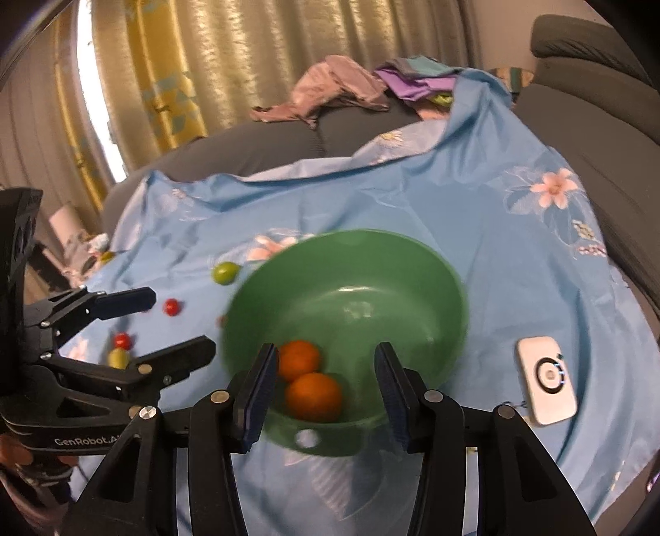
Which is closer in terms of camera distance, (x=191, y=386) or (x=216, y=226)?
(x=191, y=386)

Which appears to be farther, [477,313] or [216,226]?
[216,226]

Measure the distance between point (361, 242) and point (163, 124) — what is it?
1083 mm

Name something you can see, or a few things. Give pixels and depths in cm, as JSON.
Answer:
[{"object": "green bowl", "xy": [413, 264], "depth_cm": 24.4}]

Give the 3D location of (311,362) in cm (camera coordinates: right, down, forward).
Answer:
(-1.5, 7.1, 21.7)

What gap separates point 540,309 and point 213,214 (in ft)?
2.350

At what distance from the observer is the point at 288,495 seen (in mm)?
151

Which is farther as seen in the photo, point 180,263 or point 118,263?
point 118,263

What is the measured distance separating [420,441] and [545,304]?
1.023ft

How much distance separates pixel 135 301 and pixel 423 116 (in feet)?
2.347

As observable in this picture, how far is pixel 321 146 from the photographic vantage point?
0.590 m

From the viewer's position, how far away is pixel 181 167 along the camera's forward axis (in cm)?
56.2

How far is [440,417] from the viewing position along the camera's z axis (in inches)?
2.51

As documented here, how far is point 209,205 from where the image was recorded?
0.593 m

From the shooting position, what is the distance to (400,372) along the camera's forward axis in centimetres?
9.1

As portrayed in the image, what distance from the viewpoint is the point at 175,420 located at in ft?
0.203

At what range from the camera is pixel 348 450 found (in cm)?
12.1

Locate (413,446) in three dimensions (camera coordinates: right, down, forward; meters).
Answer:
(0.026, 0.049, 0.062)
